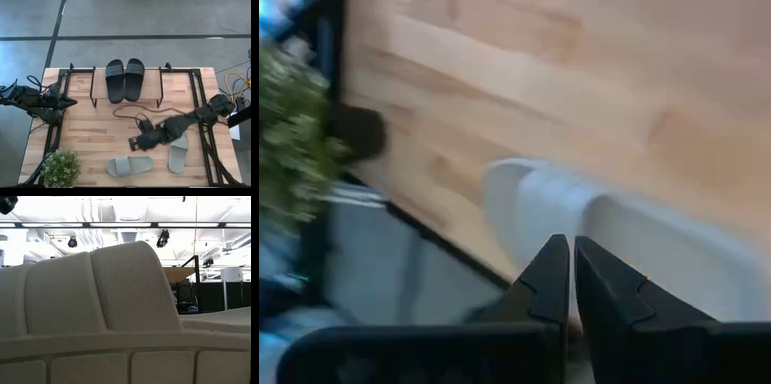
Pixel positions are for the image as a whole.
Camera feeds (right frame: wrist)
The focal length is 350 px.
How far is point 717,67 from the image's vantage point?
23.9 cm

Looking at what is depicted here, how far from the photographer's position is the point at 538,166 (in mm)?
335

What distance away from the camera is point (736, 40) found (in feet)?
0.75

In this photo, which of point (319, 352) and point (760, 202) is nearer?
point (319, 352)

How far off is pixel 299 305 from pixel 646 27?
71.2 centimetres

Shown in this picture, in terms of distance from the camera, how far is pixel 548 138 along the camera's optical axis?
1.084 feet

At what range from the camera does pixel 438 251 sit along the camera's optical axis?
455mm

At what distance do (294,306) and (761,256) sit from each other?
73.0 cm

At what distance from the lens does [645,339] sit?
0.175 feet

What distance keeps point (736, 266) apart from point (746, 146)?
91 mm

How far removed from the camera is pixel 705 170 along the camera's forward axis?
258 mm

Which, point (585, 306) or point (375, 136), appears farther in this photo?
point (375, 136)

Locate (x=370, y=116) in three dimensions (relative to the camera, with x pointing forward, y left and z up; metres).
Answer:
(0.471, 0.187, 0.100)

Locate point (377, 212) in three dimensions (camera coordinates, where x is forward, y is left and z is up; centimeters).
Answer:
(51.6, 19.7, -3.0)

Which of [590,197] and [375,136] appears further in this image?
[375,136]

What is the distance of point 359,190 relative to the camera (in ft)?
1.67

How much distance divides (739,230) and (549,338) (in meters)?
0.28

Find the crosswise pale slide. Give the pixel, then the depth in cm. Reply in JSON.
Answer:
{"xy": [633, 251], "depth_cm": 27.2}
